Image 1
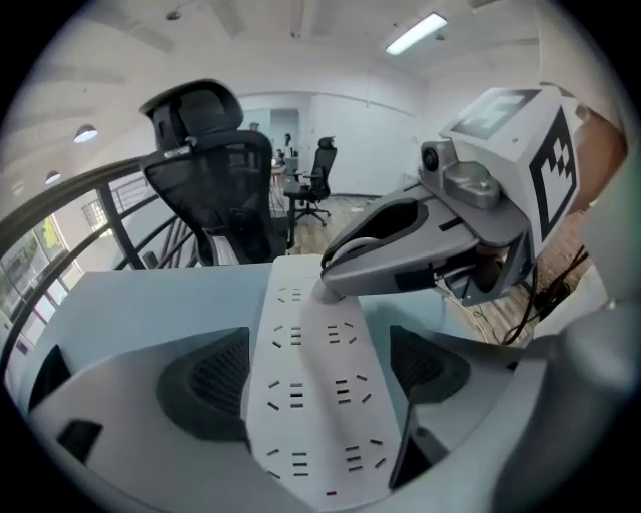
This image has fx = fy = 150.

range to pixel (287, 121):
3.00m
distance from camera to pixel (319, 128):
2.54m
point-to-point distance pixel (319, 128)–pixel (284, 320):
3.57m
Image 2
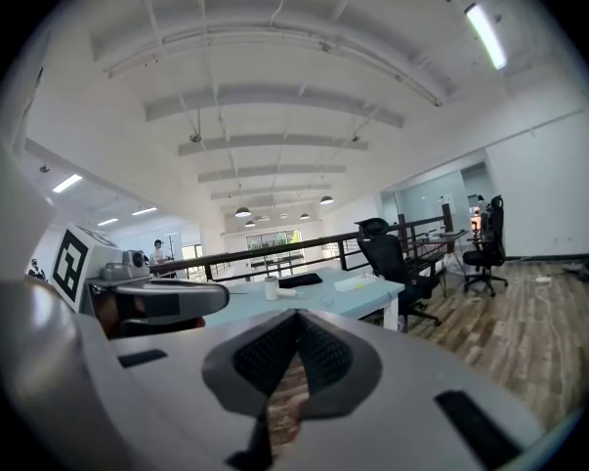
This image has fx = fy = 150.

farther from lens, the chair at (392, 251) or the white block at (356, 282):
The chair
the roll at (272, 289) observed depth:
0.73m
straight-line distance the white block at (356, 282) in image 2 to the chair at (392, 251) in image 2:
0.52m
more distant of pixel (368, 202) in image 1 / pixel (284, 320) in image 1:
Pixel (368, 202) in image 1
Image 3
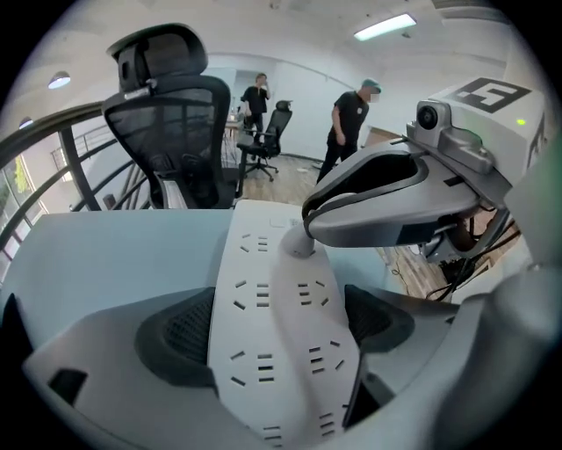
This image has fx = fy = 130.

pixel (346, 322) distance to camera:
0.07m
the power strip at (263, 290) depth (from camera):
0.09m
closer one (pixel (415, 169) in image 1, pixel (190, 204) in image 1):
Pixel (190, 204) in image 1
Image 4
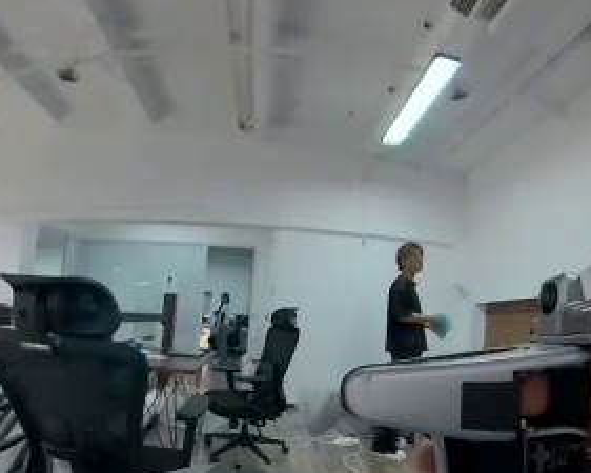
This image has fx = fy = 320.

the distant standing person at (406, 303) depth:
2.50m
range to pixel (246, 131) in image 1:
0.32m
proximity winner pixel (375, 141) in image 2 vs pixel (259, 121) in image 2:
Pixel (259, 121) in image 2
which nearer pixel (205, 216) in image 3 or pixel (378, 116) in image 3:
Pixel (205, 216) in image 3
